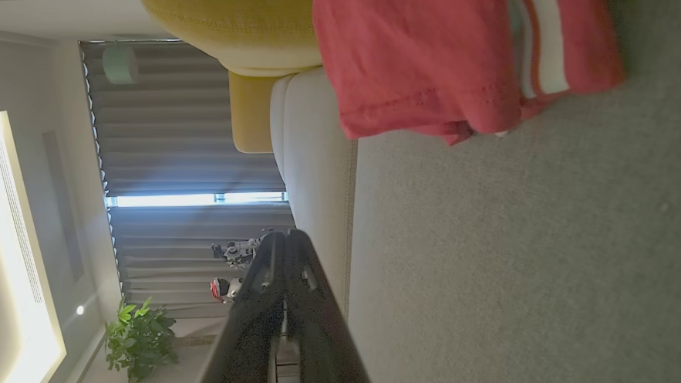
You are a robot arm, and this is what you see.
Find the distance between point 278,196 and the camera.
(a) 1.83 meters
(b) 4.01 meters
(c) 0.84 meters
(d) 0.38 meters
b
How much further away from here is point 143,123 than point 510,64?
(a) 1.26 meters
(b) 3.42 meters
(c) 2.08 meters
b
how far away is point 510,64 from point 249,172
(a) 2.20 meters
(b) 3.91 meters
b
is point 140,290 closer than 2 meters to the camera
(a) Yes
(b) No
b
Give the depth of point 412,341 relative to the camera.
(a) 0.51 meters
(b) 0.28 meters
b
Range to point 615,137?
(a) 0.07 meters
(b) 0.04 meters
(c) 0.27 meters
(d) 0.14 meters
d
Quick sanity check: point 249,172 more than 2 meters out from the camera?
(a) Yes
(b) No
a
